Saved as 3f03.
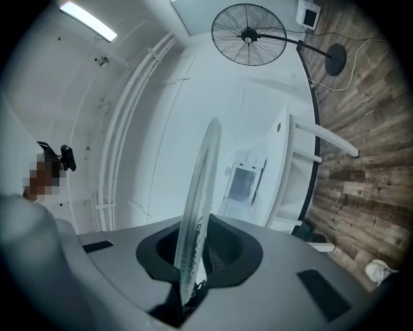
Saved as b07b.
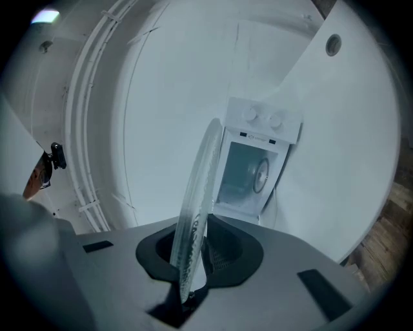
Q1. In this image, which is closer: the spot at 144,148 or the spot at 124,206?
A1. Should be the spot at 144,148.

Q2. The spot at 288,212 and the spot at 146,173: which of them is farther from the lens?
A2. It's the spot at 146,173.

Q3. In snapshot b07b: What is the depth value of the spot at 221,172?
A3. Maybe 38 centimetres.

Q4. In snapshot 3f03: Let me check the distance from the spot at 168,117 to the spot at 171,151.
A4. I get 59 centimetres.

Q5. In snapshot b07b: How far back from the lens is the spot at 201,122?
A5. Its depth is about 63 centimetres.

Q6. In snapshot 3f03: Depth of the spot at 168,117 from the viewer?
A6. 144 centimetres or so.

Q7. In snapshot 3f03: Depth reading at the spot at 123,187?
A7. The camera is 172 centimetres from the spot at 123,187.

